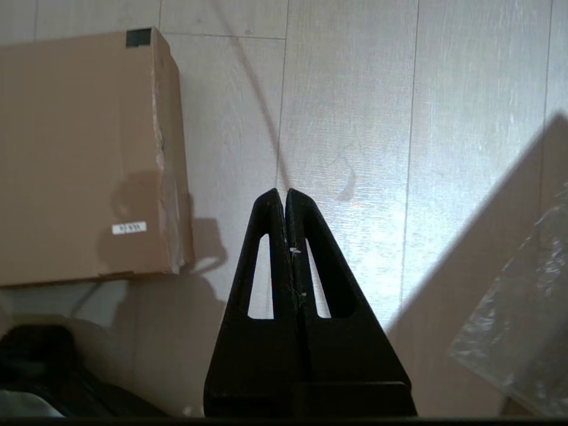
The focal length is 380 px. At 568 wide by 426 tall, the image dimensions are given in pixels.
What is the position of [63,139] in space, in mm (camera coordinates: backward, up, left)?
(-434, 88, 264)

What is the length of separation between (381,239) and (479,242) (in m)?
0.142

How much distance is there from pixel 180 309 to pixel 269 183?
0.238 m

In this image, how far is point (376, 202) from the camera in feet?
1.913

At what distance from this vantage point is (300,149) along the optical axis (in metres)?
0.576

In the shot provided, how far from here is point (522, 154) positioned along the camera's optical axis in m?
0.580

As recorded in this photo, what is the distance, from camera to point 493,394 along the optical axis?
1.900 feet

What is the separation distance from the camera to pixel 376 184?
1.910ft

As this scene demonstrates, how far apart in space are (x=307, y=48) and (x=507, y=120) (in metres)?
0.309

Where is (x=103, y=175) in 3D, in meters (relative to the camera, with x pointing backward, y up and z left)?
(-0.429, 0.044, 0.211)

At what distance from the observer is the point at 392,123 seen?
0.572 m

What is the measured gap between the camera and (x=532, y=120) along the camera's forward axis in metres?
0.578

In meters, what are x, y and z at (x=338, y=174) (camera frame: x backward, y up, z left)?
(-0.580, 0.057, -0.081)

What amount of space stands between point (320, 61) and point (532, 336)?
1.660 ft

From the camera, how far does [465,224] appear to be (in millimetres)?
583

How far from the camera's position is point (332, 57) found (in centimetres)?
56.3

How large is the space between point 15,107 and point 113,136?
13.3 centimetres

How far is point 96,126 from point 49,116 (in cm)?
6.2
